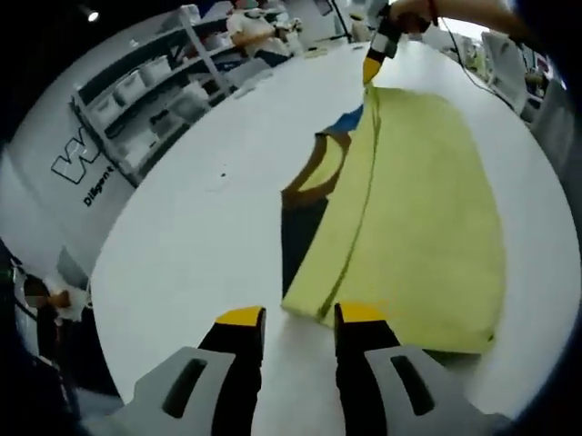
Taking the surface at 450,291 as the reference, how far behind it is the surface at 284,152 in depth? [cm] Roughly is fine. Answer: 18 cm.
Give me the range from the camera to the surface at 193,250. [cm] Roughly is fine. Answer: 23 cm.
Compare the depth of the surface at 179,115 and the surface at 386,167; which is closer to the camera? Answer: The surface at 386,167.
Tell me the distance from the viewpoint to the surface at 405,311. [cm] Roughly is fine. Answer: 11 cm.
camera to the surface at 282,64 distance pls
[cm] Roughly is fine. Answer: 117 cm.
